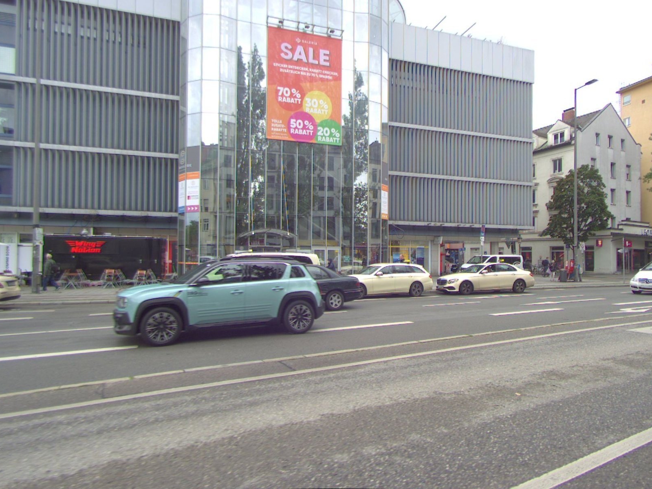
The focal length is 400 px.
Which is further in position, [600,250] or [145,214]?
[600,250]

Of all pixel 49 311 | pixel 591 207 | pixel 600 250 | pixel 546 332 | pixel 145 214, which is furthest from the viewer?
pixel 600 250

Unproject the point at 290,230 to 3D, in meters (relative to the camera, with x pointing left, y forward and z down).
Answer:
(2.02, 22.84, -0.79)

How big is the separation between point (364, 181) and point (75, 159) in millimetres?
19037

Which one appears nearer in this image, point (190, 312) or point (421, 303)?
point (190, 312)

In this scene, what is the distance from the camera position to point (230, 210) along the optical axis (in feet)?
79.9

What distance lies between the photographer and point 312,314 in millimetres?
8366

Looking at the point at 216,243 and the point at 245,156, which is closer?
the point at 216,243

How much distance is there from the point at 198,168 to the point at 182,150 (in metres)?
1.74

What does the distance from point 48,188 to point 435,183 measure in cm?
2855

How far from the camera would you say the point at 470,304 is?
12.8m

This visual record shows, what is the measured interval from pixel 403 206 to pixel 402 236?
9.80ft

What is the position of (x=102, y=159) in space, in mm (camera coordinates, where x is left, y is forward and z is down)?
(15152, 27748, -5494)

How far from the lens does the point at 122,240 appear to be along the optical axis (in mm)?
23353

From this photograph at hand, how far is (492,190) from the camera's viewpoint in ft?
119

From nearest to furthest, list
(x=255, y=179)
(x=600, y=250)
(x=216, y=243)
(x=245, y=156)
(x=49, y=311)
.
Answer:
(x=49, y=311)
(x=216, y=243)
(x=245, y=156)
(x=255, y=179)
(x=600, y=250)

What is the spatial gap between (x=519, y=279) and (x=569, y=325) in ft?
40.6

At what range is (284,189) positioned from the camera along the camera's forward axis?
29.1m

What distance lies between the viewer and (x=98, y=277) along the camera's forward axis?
23090mm

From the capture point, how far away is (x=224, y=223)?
25.1m

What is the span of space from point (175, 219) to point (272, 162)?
26.3 ft

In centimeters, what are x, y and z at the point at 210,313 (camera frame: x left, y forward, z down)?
(216, 760, 125)

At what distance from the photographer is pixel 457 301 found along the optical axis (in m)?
13.7
